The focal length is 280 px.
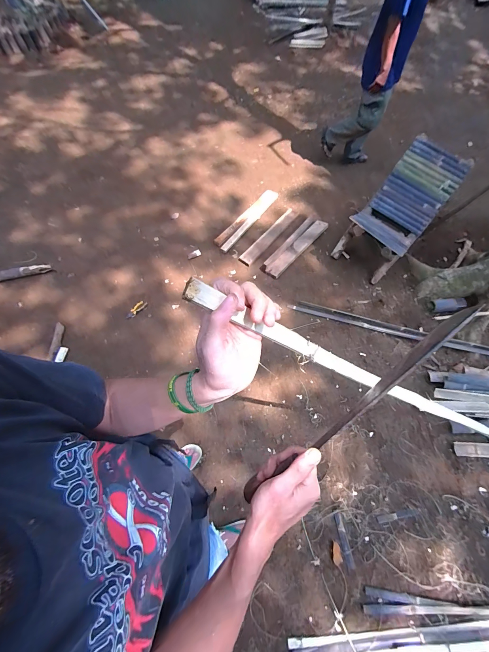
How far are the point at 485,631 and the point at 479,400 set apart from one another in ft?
3.114

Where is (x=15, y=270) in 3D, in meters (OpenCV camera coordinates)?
(-1.510, -0.363, 1.863)

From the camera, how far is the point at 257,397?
5.151 ft

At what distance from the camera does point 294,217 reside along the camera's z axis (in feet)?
7.542

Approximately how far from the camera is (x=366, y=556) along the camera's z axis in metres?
1.218

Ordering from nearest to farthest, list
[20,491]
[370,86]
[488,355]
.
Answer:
[20,491], [488,355], [370,86]

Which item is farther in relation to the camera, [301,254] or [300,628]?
[301,254]

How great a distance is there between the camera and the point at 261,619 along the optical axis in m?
1.114

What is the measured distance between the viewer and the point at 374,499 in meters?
1.335

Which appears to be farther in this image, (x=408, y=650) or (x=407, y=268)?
(x=407, y=268)

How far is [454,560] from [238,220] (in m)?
2.304

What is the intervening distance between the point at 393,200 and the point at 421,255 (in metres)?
0.596

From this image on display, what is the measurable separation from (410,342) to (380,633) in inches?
55.70

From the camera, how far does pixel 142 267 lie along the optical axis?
2021mm

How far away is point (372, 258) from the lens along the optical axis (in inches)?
86.15

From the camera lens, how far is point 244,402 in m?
1.545

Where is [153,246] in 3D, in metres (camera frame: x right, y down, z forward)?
(-0.690, -0.606, 2.152)

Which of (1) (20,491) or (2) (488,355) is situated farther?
(2) (488,355)

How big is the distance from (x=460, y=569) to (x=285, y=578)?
0.757 meters

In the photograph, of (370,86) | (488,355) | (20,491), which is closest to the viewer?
(20,491)

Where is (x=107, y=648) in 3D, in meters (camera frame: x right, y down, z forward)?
(-0.108, 0.255, 0.224)

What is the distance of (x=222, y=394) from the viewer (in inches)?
12.45

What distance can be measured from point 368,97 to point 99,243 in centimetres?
224.0
